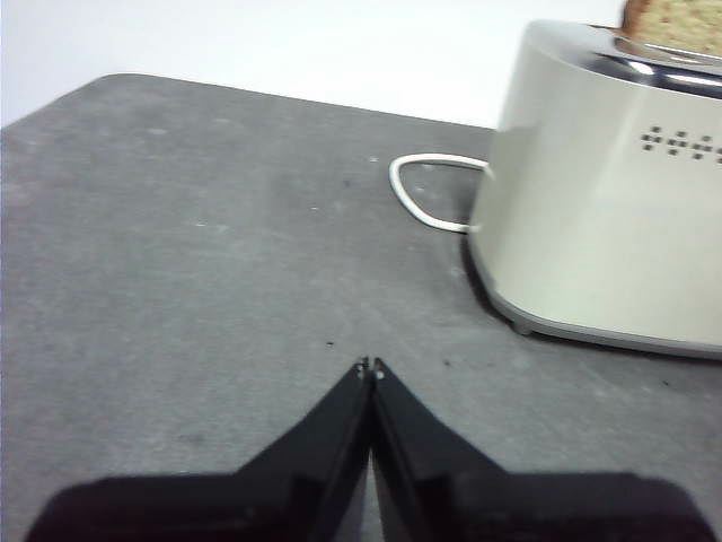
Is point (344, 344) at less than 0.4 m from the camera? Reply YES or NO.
YES.
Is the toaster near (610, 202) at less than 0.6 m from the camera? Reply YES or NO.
YES.
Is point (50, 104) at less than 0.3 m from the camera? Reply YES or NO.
NO.
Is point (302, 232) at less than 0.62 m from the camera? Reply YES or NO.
YES.
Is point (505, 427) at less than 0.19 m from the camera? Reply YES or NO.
NO.
